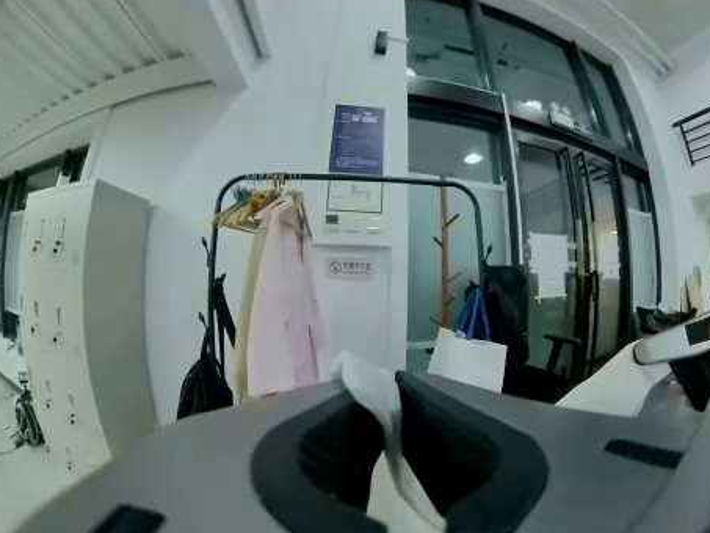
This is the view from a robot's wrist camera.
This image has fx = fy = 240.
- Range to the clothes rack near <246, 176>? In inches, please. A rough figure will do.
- 32 in
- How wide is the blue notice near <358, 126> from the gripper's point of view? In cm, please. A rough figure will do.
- 29 cm
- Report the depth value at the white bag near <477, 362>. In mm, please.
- 716 mm
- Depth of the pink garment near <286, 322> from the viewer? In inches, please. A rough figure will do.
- 23 in
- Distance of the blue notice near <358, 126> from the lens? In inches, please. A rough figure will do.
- 50 in
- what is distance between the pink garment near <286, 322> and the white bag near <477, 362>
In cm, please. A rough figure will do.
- 60 cm
